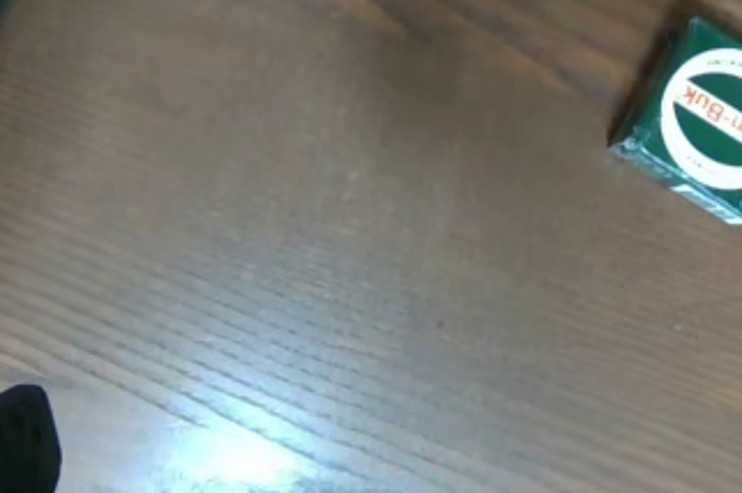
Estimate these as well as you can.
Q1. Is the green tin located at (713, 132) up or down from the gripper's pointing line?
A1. down

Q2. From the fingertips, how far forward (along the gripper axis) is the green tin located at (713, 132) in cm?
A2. 20.1

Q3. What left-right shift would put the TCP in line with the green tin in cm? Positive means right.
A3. +12.1

